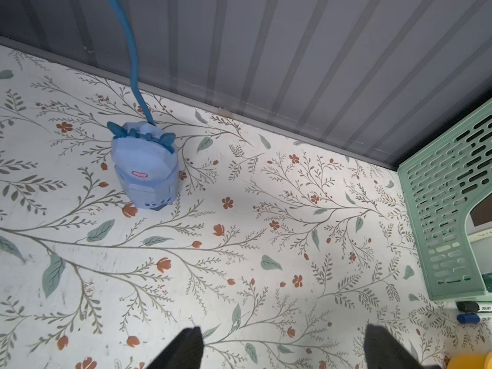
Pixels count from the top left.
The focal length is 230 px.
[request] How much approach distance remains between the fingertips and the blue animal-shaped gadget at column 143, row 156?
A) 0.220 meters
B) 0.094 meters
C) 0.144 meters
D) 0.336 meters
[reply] C
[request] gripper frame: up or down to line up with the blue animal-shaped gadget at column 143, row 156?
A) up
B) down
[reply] A
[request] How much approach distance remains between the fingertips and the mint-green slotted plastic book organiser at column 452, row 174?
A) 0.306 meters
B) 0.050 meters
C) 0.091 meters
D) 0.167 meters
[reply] A
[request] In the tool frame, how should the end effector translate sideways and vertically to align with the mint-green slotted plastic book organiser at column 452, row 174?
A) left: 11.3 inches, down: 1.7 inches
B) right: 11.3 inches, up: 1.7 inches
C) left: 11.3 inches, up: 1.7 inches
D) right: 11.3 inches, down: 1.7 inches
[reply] D
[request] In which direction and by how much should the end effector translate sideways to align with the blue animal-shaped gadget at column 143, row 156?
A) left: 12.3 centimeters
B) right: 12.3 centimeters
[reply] A
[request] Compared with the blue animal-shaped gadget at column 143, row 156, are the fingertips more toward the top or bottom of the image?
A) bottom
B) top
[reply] A
